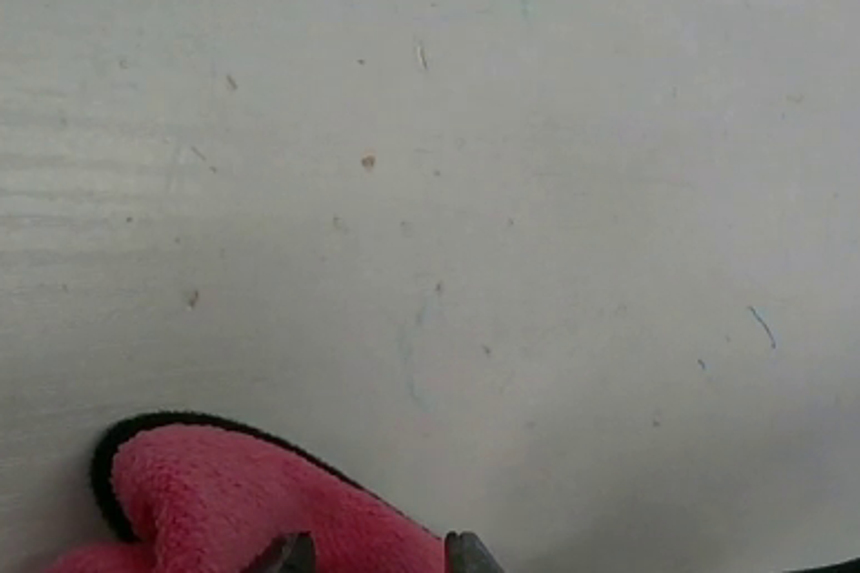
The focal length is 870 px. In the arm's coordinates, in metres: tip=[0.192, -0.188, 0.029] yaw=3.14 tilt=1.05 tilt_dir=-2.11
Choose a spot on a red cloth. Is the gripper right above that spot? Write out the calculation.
Red cloth: at (207, 494)
Spot straight below the gripper: (379, 545)
Error right in the picture ≈ -0.031 m
Error up in the picture ≈ 0.010 m
Picture right, in the arm's axes = (cos(yaw), sin(yaw)) = (cos(3.14), sin(3.14)) = (-1.000, 0.002)
Picture up, in the arm's axes = (-sin(yaw), cos(yaw)) = (-0.002, -1.000)
Move = error right · picture right + error up · picture up = -0.031 · (-1.000, 0.002) + 0.010 · (-0.002, -1.000) = (0.031, -0.010) m
Goal = tip + move = (0.192, -0.188) + (0.031, -0.010) = (0.223, -0.198) m
Length of the move = √(0.031² + (-0.010)²) = 0.033 m
Lined up (within 0.02 m)? 0.033 ≥ 0.02, so no
